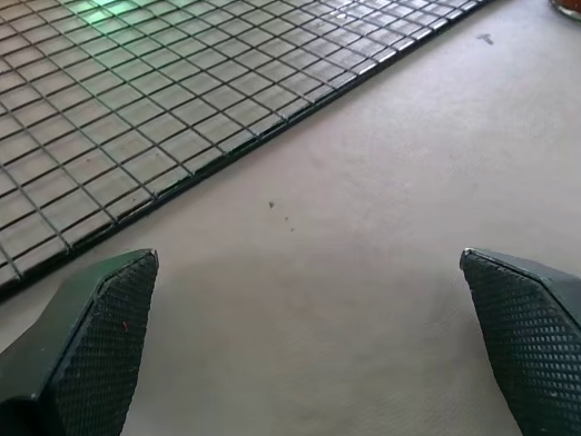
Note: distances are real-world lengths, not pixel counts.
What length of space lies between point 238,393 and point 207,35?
0.474ft

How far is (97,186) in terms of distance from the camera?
0.403ft

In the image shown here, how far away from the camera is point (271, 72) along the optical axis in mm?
164

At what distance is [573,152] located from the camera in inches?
5.80

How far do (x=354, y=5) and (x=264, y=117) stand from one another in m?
0.093

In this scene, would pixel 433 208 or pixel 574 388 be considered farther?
pixel 433 208

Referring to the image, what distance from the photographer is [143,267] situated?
9.3 cm

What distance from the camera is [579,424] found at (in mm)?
65

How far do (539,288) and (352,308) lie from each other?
0.043 metres

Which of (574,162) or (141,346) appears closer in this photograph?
(141,346)

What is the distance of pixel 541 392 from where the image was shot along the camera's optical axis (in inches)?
2.85

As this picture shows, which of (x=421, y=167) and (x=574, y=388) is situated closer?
(x=574, y=388)

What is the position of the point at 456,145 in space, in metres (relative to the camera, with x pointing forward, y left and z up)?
(0.149, -0.055, 0.024)

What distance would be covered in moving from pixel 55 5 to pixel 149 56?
0.209 ft

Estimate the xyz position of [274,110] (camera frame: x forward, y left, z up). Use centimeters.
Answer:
(15.0, 0.6, 3.6)

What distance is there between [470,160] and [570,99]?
0.188 ft

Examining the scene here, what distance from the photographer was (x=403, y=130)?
0.498 feet

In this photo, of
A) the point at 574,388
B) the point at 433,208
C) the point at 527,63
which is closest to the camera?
the point at 574,388

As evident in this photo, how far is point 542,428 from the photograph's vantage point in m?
0.072

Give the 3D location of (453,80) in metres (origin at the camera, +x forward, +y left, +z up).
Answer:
(0.172, -0.062, 0.053)

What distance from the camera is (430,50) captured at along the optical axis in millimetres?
185

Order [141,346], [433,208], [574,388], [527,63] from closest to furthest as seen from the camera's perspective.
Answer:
[574,388], [141,346], [433,208], [527,63]

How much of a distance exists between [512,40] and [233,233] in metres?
0.156
